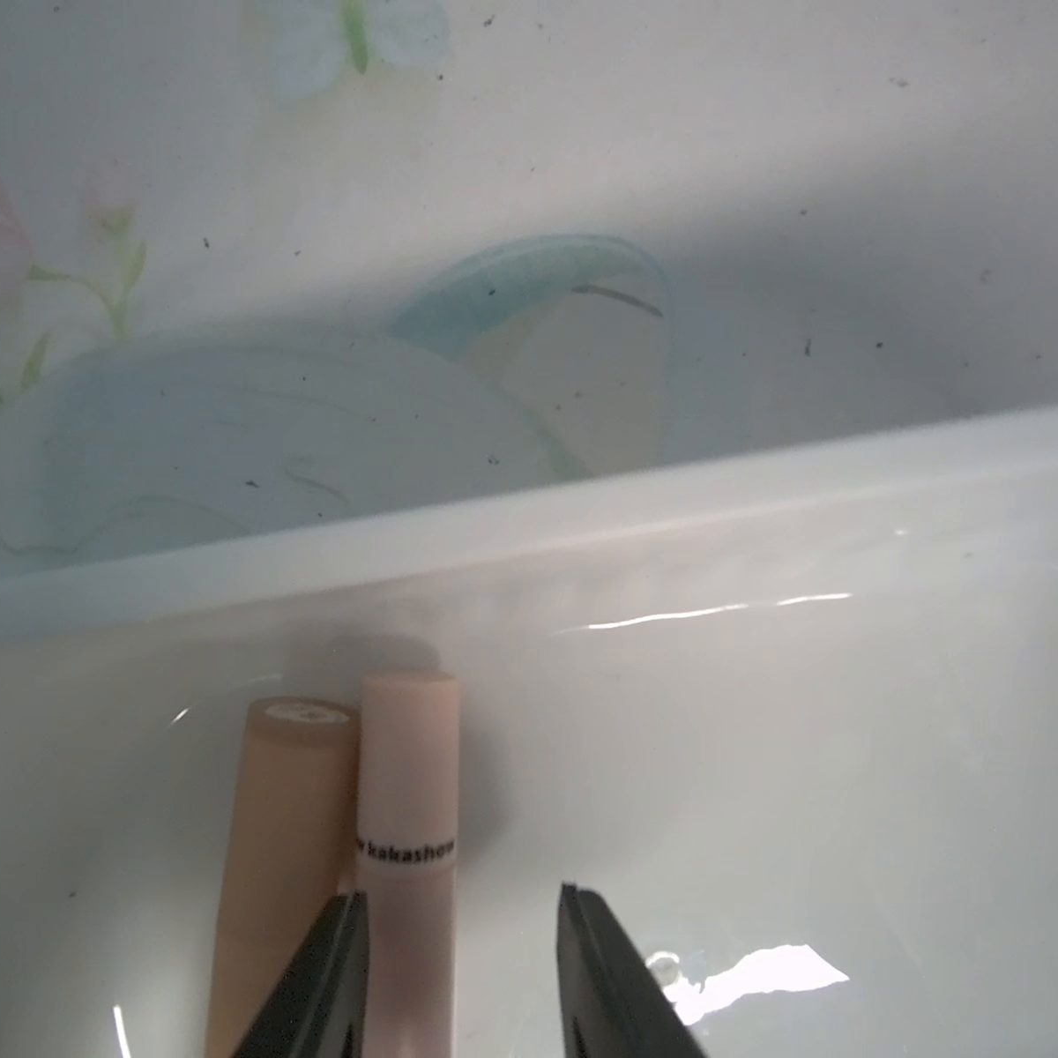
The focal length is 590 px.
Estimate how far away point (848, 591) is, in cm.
11.6
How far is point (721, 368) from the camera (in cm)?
12.0
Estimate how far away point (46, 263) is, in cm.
12.8
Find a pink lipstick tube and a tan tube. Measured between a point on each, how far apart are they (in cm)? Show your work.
Pink lipstick tube: pixel (409, 786), depth: about 10.4 cm
Tan tube: pixel (289, 826), depth: about 10.4 cm
Difference across the image: about 2.2 cm
Depth difference = 10.4 - 10.4 = 0.0 cm
Distance = sqrt(difference across the image^2 + depth difference^2) = sqrt(2.2^2 + 0.0^2) = 2.2 cm
